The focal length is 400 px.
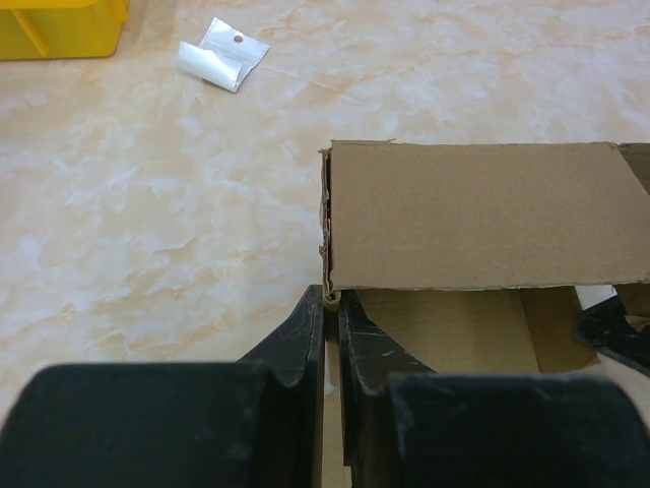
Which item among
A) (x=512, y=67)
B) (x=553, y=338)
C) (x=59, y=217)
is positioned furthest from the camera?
(x=512, y=67)

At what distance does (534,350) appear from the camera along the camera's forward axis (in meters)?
0.201

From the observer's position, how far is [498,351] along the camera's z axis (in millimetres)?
205

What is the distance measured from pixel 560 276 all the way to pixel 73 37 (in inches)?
14.85

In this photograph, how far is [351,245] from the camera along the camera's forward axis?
0.388 feet

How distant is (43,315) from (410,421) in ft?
0.853

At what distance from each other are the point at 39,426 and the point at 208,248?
0.224 metres

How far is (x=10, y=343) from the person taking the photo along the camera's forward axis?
0.713ft

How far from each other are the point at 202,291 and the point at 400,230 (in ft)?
0.500

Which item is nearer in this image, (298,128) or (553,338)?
(553,338)

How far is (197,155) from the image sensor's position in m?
0.285

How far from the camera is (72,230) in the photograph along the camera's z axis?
25.3cm

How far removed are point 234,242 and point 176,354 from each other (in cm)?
7.4

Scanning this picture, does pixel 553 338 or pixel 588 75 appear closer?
pixel 553 338

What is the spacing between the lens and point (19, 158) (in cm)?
28.1

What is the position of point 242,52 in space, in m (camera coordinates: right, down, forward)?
(-0.075, -0.163, 0.335)

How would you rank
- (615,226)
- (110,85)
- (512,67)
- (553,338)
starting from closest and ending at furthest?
(615,226)
(553,338)
(110,85)
(512,67)

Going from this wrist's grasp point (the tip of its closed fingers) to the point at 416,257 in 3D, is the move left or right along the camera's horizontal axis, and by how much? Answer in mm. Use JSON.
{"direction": "right", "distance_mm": 24}

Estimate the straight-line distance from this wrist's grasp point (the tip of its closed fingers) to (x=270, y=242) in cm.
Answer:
11.1

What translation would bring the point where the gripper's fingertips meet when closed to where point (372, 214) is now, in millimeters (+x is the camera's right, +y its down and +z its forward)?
(12, -29, -25)

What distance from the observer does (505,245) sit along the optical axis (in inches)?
4.63

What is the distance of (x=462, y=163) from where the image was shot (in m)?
0.137

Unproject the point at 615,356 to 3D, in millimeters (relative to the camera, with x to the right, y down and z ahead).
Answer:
(110, 43, 151)

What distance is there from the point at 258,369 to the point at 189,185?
259mm

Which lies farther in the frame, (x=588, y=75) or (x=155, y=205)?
(x=588, y=75)

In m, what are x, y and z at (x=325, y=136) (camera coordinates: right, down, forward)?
(-0.003, -0.080, 0.296)

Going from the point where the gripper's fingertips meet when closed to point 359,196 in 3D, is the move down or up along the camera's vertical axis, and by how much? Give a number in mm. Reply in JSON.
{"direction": "up", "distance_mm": 35}
